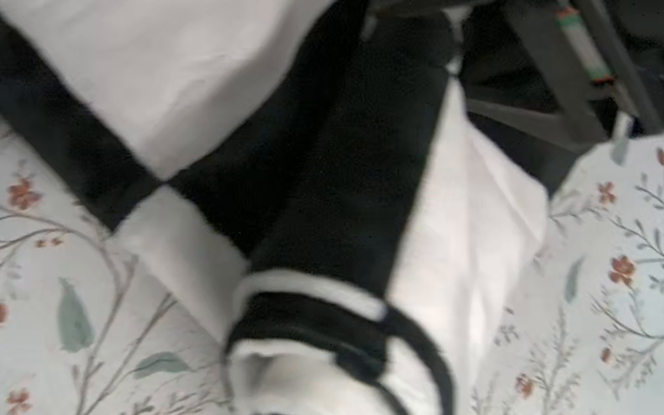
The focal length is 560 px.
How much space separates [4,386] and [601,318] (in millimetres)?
319

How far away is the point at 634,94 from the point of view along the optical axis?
20.0 centimetres

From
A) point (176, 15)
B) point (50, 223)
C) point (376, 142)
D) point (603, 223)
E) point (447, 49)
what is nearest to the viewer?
point (376, 142)

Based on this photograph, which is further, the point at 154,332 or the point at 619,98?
the point at 154,332

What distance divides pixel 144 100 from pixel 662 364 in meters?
0.33

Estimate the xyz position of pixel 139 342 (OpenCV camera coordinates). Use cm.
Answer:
(-9.1, 5.9, 26.1)

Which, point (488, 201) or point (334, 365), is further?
point (488, 201)

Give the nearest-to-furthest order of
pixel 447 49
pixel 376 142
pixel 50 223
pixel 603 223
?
pixel 376 142
pixel 447 49
pixel 50 223
pixel 603 223

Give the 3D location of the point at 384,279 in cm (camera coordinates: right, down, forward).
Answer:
(1.6, 2.1, 17.4)

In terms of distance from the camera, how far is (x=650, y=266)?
0.36 metres

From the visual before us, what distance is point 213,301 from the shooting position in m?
0.26

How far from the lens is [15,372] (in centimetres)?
24.3

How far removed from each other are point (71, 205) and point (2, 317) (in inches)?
2.15

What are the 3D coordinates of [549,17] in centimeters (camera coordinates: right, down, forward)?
(7.3, -6.0, 19.3)

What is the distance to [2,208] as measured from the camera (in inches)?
9.92

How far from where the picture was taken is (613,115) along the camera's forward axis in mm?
220

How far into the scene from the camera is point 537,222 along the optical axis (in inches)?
11.72

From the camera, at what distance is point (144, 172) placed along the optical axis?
10.10 inches

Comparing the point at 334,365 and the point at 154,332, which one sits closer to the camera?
the point at 334,365

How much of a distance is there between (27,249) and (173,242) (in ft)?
0.23

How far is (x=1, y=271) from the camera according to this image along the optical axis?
248 millimetres

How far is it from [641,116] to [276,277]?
140 mm

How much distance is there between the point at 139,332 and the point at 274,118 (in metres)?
0.12
